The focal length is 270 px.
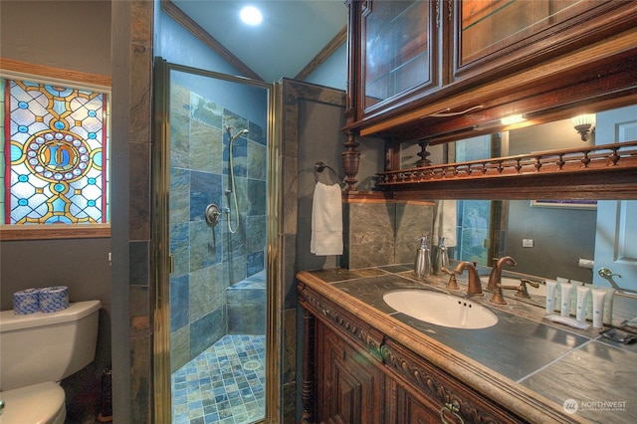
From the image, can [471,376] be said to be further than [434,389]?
No

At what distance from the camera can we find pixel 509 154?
1060 mm

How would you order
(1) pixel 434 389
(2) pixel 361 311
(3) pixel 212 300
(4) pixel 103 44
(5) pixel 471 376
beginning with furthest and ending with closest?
(3) pixel 212 300, (4) pixel 103 44, (2) pixel 361 311, (1) pixel 434 389, (5) pixel 471 376

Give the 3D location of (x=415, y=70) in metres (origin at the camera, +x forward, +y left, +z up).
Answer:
(1.10, -0.39, 0.57)

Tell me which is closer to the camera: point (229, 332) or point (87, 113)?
point (87, 113)

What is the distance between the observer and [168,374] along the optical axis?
1.32 metres

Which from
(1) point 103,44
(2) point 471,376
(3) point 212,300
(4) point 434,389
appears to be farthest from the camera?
(3) point 212,300

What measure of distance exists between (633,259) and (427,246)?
724 mm

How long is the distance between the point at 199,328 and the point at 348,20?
221 cm

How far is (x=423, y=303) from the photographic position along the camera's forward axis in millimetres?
1156

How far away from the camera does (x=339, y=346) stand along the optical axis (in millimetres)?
1134

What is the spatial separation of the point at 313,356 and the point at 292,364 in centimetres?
18

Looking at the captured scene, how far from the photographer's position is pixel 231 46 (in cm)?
207

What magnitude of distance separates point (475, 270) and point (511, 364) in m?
0.54

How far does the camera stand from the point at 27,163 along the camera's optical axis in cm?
149

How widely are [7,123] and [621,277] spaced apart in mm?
2723

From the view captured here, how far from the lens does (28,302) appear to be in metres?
1.36

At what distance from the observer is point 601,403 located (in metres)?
0.48

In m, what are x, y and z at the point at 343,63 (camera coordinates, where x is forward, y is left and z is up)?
(1.84, -0.17, 1.01)

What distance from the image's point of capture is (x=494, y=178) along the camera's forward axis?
104 centimetres

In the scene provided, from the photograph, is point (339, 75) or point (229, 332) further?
point (229, 332)

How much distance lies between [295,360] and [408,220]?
99 cm

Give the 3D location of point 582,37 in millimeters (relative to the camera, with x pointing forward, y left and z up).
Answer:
(656, -638, 422)
